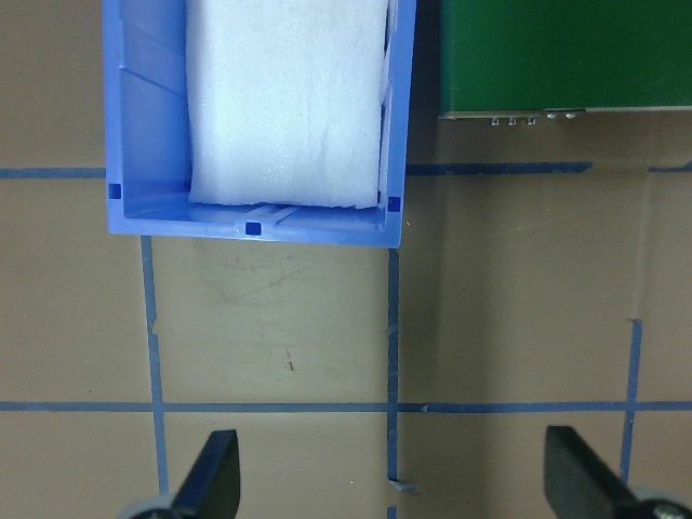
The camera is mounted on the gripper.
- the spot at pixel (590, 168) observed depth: 46.7cm
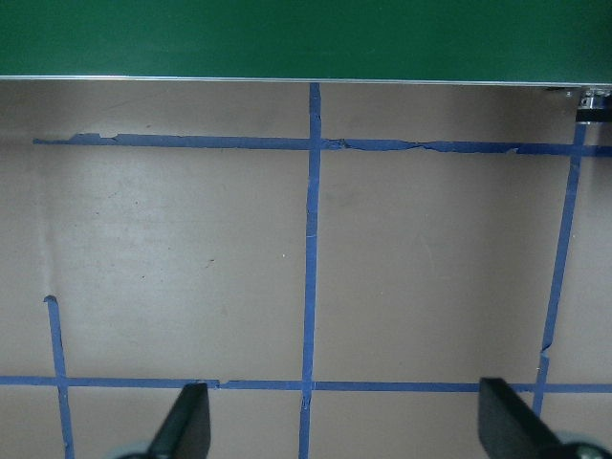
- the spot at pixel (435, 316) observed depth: 43.8cm
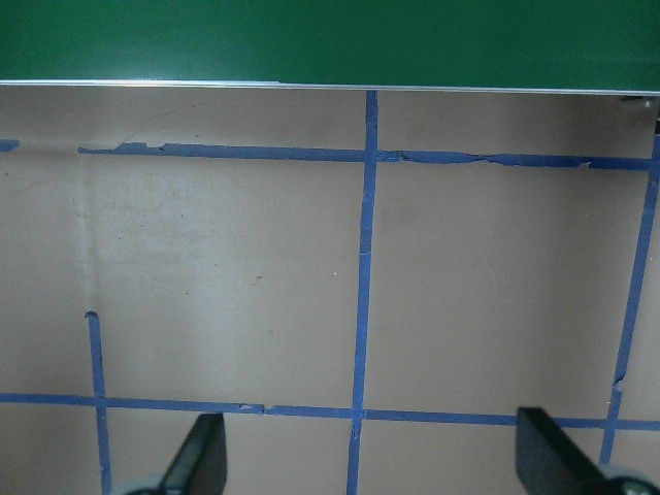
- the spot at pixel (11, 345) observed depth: 45.0cm
